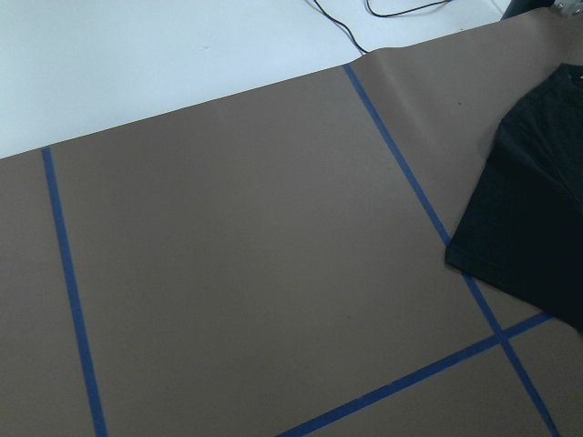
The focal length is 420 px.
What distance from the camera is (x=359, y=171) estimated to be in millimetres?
524

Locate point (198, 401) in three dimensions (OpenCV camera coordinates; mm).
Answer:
(-91, 175, 409)

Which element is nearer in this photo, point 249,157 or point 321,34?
point 249,157

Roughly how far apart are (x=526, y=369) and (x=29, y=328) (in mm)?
511

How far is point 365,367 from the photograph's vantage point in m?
0.431

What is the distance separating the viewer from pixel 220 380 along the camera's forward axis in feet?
1.372

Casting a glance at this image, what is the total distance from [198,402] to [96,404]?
9.6cm

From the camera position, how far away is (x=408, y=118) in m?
0.560

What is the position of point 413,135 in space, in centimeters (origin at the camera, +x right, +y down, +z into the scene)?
(15.7, -11.2, 55.1)

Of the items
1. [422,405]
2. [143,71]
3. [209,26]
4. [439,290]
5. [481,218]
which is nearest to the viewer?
[422,405]

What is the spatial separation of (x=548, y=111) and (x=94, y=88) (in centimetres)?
67.3

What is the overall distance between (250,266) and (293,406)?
0.149m

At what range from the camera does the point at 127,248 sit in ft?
1.528

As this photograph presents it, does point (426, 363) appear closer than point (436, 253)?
Yes

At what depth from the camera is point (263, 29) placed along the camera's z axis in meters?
0.748

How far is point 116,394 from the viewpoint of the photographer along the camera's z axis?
407 millimetres

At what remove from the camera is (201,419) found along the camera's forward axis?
0.403 m

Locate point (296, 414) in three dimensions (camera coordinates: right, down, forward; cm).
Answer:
(0.4, 18.8, 41.0)

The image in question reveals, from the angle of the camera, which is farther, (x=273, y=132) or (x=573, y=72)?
(x=573, y=72)

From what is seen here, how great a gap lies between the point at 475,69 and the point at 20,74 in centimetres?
69.6

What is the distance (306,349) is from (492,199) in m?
0.291

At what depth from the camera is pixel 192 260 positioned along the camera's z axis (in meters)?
0.465

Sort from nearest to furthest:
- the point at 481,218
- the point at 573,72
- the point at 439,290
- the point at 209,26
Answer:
the point at 439,290 → the point at 481,218 → the point at 573,72 → the point at 209,26
